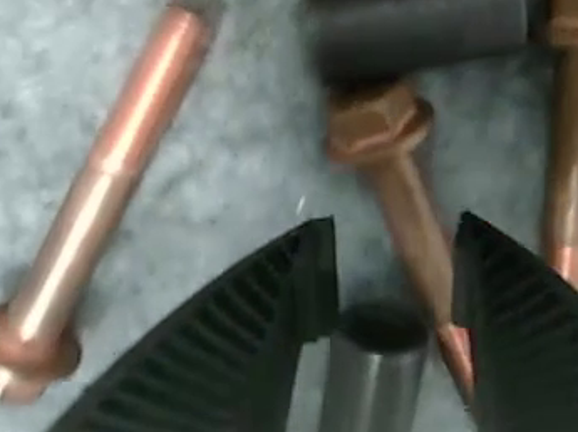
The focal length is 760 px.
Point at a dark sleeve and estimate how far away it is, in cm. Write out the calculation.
Location: (371, 390)
Opposite edges: (323, 396), (416, 409)
Apparent size = √((416 − 323)² + (409 − 396)²) = 94 px
Actual size ≈ 1.7 cm
Distance = focal length × actual size ÷ apparent size = 760 × 1.7 ÷ 94 = 13.7 cm
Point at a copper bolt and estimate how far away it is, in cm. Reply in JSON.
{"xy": [409, 198], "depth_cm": 12.6}
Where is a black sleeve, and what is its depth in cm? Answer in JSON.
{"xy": [418, 14], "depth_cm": 11.4}
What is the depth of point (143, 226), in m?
0.141
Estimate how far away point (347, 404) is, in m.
0.133
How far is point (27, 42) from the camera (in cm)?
12.9
